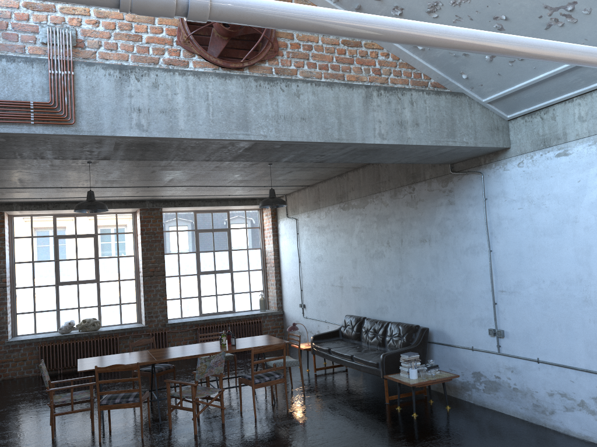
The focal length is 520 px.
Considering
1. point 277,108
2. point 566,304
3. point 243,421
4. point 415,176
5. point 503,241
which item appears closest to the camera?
point 277,108

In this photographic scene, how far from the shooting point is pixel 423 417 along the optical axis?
22.4 ft

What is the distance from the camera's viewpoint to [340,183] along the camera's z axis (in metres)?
10.7

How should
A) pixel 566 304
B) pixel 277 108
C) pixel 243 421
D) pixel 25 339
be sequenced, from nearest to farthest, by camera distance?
pixel 277 108, pixel 566 304, pixel 243 421, pixel 25 339

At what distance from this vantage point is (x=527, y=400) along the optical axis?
21.1 feet

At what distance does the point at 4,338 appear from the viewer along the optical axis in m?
11.4

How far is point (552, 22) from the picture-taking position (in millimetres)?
4809

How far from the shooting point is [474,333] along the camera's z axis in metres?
7.25

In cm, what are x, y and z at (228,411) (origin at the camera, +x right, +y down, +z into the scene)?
(-105, 282, 774)

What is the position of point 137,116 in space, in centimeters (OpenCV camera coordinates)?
(-147, -99, 474)

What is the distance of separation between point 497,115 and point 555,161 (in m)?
0.97

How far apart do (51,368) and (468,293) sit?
921cm

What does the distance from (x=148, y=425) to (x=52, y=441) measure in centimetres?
125

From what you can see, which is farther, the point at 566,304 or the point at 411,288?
the point at 411,288

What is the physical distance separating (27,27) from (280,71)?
93.7 inches

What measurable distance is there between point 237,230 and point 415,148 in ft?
29.4

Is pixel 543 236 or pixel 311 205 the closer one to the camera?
pixel 543 236

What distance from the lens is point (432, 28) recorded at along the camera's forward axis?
2.10m

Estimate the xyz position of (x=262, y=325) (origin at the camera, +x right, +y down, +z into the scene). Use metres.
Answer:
(-0.95, 2.72, 13.73)

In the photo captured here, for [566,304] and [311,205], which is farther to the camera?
[311,205]

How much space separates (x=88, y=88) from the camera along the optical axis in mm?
4595

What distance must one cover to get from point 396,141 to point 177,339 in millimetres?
8959

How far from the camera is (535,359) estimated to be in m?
6.29
